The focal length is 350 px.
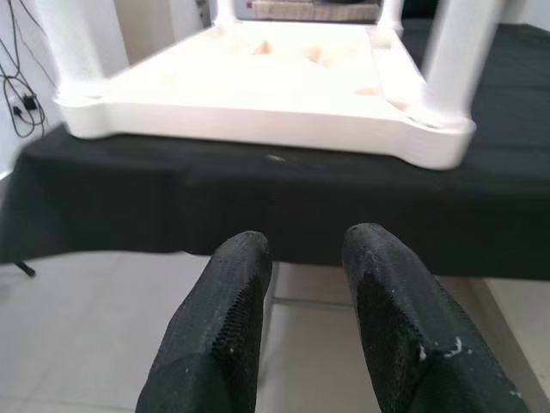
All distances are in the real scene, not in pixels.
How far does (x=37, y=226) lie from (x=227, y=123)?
0.582 feet

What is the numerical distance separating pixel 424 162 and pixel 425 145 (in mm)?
12

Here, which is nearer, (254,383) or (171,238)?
(254,383)

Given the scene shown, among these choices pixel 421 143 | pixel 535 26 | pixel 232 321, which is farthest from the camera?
pixel 535 26

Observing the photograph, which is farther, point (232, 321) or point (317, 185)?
point (317, 185)

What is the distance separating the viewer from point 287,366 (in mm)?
894

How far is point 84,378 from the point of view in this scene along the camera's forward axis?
0.84 m

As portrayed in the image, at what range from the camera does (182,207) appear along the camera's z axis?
0.26m

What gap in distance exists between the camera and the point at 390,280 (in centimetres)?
6.8

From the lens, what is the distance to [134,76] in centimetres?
33.3

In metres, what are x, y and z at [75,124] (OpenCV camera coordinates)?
(-0.155, -0.061, 0.272)

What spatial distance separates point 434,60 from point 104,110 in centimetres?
24.7

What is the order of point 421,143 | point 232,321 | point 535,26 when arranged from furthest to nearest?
point 535,26 > point 421,143 > point 232,321

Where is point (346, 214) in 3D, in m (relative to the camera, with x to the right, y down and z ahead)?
(0.053, 0.009, 0.250)

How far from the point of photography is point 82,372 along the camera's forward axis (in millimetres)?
850

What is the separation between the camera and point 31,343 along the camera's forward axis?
0.89 meters

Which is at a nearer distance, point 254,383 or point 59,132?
point 254,383

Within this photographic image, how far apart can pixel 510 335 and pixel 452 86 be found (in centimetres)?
90.4

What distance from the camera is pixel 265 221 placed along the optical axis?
258mm

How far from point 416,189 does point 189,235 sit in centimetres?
17.2

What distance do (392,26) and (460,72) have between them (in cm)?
44.8

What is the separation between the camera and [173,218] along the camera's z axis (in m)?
0.26

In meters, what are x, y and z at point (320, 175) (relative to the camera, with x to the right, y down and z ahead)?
(0.035, -0.020, 0.255)
